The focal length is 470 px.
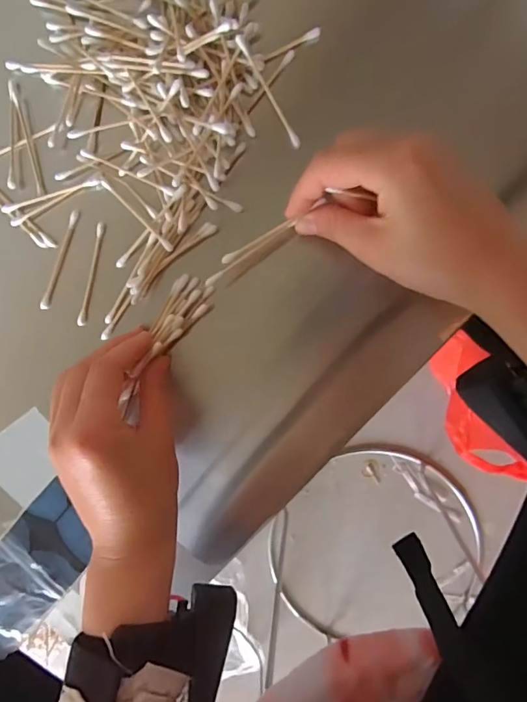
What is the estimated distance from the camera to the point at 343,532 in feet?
2.62

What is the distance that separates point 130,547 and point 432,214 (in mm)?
239

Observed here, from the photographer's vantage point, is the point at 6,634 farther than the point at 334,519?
No

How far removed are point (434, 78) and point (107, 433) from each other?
40.9 centimetres

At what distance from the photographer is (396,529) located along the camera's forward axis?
2.563 ft

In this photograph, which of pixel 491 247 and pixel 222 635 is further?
pixel 222 635

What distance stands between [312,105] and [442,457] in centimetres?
57.8

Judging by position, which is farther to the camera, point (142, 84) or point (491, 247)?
point (142, 84)

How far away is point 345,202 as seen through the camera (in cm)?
26.5

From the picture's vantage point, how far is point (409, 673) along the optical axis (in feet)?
1.17

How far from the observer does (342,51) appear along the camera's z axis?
1.431 feet

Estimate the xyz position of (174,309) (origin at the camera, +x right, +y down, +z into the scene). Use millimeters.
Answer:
(-60, -28, 314)

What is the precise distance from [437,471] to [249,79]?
0.67m

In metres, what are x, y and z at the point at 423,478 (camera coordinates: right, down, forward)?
(0.264, 0.211, 0.769)

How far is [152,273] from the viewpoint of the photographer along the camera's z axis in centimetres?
31.3

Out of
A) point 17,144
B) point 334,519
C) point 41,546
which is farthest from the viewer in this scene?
point 334,519

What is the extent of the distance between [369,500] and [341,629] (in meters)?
0.23

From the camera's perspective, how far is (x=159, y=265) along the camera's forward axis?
1.024 feet

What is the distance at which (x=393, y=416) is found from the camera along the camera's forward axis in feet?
2.66

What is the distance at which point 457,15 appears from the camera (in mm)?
386

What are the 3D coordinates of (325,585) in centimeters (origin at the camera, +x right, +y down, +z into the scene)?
(10.8, 40.8, 80.9)

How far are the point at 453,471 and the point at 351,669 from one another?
474mm

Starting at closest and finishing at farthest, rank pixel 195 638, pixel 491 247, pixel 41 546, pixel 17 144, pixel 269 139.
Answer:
1. pixel 491 247
2. pixel 195 638
3. pixel 17 144
4. pixel 41 546
5. pixel 269 139
